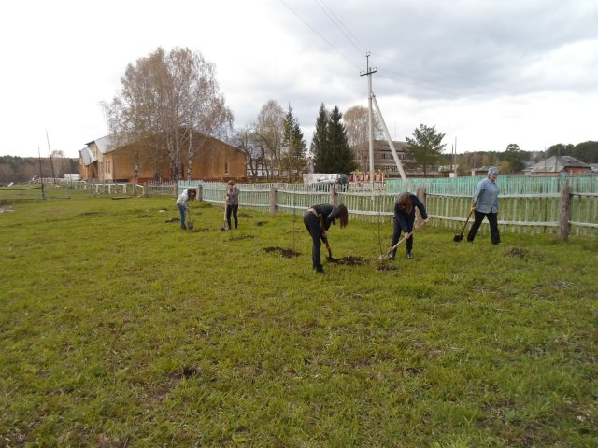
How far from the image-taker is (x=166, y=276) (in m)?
6.36

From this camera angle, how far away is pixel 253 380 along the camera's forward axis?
10.5 feet

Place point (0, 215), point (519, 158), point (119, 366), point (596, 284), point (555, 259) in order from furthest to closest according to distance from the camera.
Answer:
point (519, 158) > point (0, 215) > point (555, 259) > point (596, 284) > point (119, 366)

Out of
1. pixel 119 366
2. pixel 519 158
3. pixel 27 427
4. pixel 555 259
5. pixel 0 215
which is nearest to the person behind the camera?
pixel 27 427

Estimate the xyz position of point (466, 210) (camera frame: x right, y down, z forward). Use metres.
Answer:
(4.61, -0.37, 10.05)

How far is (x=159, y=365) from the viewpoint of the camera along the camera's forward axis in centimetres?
345

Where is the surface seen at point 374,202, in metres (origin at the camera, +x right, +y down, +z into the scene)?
(2.41, -0.70, 11.69)

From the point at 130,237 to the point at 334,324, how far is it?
8.15m

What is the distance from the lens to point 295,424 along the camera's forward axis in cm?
266

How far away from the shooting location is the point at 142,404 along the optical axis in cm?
293

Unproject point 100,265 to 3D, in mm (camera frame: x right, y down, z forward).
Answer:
(-3963, 830, 7289)

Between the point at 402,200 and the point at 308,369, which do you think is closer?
the point at 308,369

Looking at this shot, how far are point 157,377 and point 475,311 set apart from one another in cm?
359

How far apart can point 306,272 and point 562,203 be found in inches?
237

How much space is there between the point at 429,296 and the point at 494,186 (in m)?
4.09

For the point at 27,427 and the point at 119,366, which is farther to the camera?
the point at 119,366

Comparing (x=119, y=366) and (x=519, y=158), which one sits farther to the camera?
(x=519, y=158)

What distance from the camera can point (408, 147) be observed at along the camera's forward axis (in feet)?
183

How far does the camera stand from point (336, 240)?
909cm

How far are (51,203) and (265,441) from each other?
85.6 feet

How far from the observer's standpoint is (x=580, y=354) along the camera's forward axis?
11.0ft

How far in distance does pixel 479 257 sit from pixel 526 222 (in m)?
2.75

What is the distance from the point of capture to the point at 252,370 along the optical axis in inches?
133
